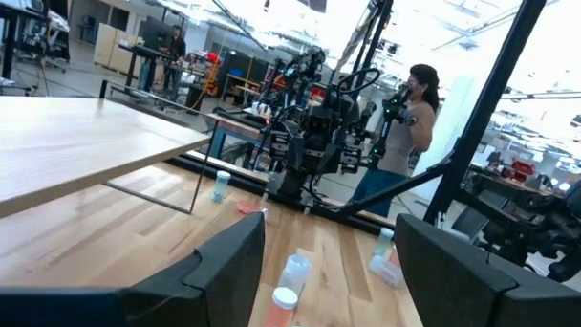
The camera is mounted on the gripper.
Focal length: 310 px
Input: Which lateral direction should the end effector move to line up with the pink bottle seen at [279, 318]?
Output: left
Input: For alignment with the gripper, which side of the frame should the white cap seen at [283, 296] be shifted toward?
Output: right
